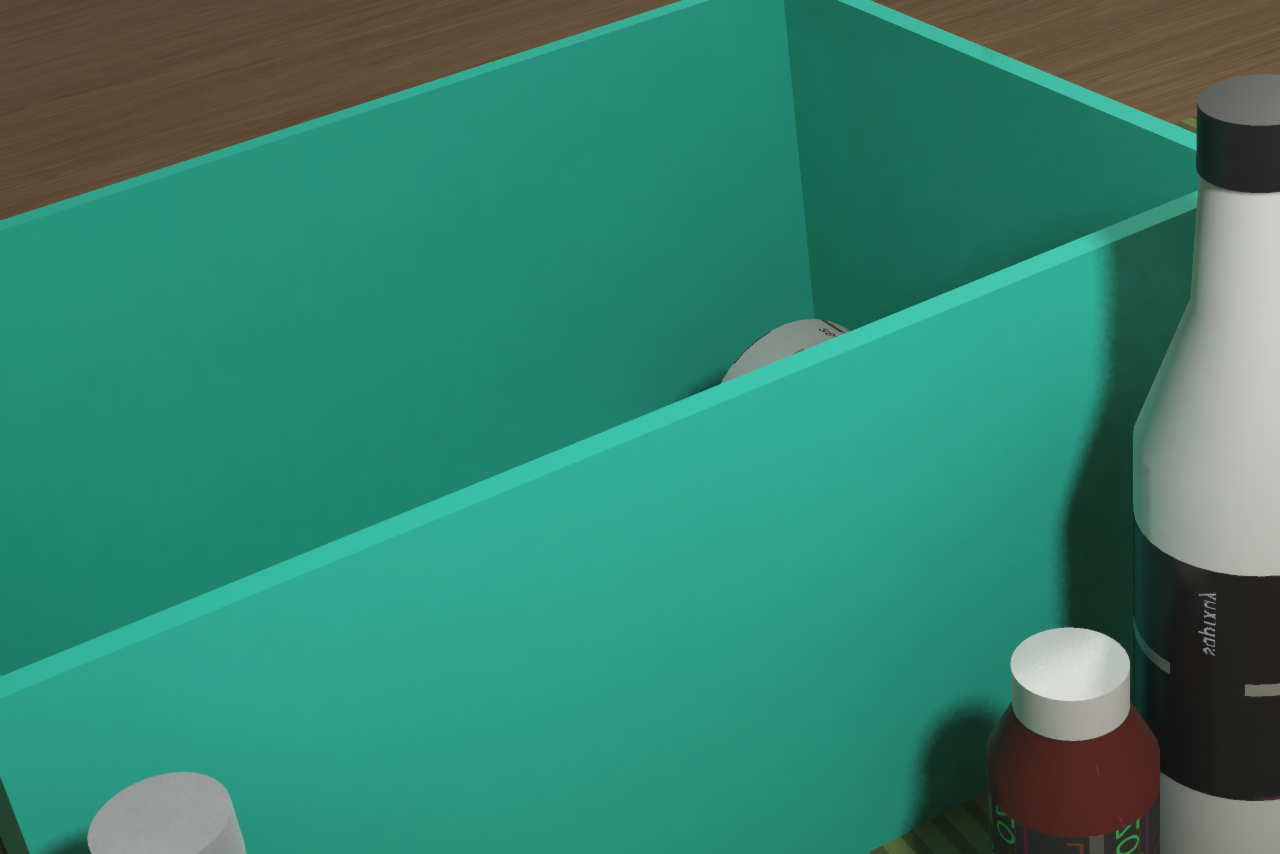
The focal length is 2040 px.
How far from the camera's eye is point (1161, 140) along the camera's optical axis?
2.004 ft

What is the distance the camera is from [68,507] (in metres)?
0.715

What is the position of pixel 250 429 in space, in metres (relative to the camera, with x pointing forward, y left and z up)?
(0.738, 0.141, -0.001)

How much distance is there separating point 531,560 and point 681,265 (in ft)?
1.051

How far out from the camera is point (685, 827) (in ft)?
1.858

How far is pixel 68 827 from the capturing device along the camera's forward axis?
0.466 m

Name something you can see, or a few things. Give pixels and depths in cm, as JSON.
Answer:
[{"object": "bottle", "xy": [1072, 753], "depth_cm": 51.8}]

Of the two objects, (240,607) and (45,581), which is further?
(45,581)

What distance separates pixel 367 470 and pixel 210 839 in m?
0.360

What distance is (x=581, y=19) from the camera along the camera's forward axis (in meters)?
3.730

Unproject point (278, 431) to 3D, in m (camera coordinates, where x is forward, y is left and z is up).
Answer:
(0.744, 0.132, -0.002)

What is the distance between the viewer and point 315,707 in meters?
0.487

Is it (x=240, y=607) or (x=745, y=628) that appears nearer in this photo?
(x=240, y=607)

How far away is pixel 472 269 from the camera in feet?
2.484

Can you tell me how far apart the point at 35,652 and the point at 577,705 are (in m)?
0.285

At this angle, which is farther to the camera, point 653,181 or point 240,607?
point 653,181

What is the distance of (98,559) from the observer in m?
0.729

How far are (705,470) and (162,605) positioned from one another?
306 millimetres
